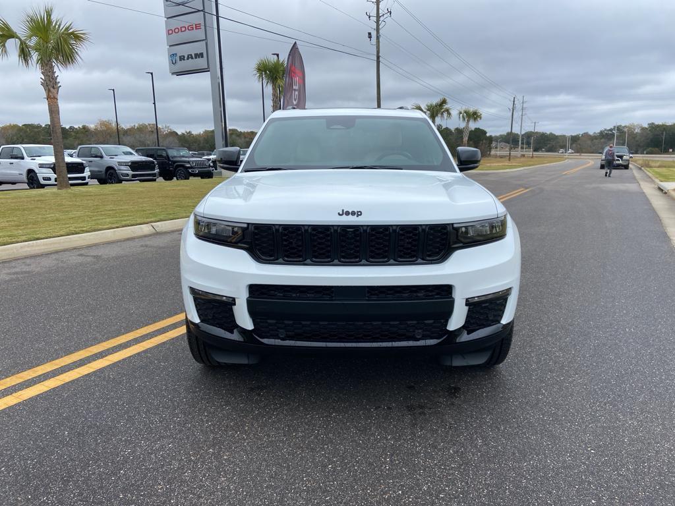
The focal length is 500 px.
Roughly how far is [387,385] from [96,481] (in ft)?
5.52

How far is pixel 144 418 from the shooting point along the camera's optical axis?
9.14 ft

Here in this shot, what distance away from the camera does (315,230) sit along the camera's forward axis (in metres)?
2.60

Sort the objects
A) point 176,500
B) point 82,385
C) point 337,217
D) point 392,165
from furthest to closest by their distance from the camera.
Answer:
1. point 392,165
2. point 82,385
3. point 337,217
4. point 176,500

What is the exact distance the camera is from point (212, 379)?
325 cm

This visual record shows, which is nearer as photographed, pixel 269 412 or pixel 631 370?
pixel 269 412

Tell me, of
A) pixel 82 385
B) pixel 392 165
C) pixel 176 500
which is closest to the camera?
pixel 176 500

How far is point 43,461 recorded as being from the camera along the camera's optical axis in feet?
7.89

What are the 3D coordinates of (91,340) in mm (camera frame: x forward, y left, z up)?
(3912, 1941, -689)

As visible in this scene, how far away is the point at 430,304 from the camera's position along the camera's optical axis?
8.29 feet

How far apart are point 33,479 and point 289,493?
1.18 m

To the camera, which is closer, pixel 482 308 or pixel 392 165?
pixel 482 308

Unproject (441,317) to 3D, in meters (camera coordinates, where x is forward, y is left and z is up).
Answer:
(2.57, -0.54, -0.34)

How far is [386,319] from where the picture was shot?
8.26 feet

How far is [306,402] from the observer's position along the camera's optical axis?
2943mm

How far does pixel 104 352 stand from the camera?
3.66 meters

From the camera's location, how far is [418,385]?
10.4 feet

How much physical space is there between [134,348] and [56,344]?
2.12ft

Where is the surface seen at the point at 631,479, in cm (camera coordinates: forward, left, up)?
(226, -134, -103)

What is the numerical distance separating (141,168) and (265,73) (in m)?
13.0

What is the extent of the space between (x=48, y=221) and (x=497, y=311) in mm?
9852

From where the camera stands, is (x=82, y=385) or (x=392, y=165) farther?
(x=392, y=165)

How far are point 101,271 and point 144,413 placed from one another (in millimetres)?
3838
